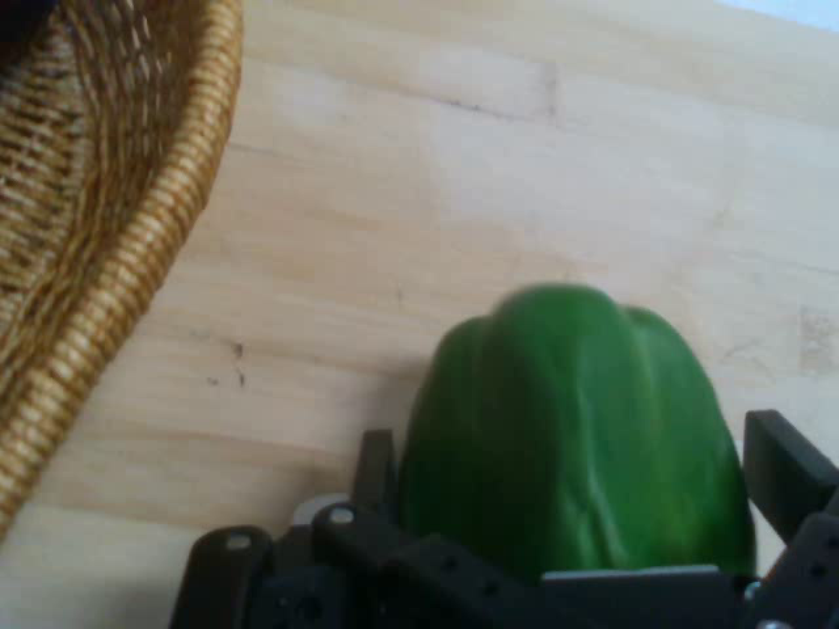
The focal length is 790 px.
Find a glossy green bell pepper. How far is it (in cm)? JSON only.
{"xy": [569, 446], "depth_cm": 14.1}
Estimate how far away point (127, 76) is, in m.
0.231
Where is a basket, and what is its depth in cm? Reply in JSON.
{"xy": [118, 97], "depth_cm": 23.0}
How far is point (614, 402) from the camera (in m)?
0.148
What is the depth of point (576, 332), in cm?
15.3
